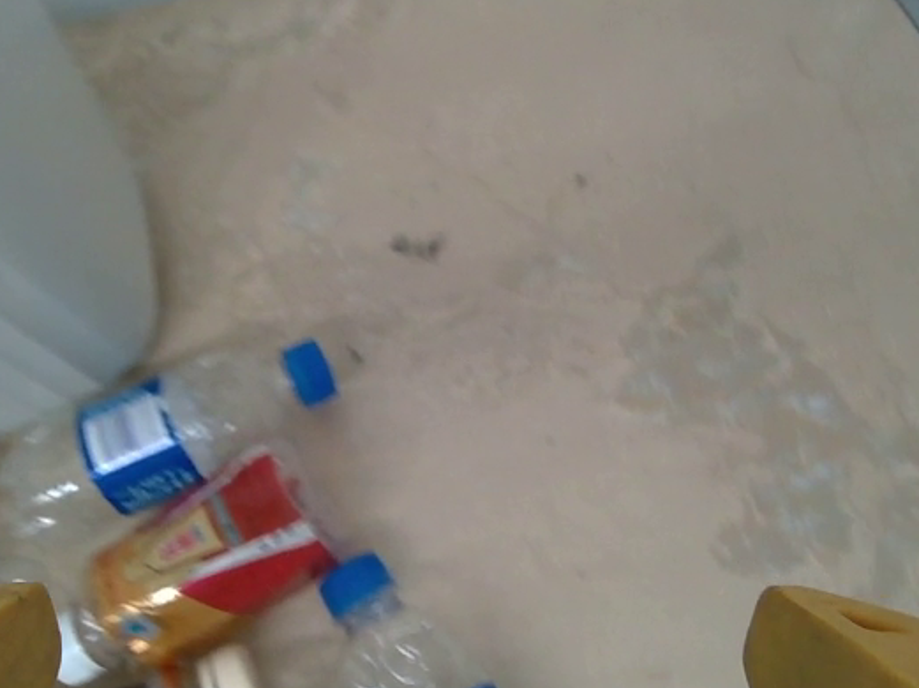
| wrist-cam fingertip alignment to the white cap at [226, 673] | left: 0.07 m, down: 0.16 m |
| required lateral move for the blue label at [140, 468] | left |
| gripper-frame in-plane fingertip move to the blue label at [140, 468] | left: 0.11 m, down: 0.10 m |
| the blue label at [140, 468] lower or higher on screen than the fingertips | higher |
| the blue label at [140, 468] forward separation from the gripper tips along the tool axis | 0.18 m |
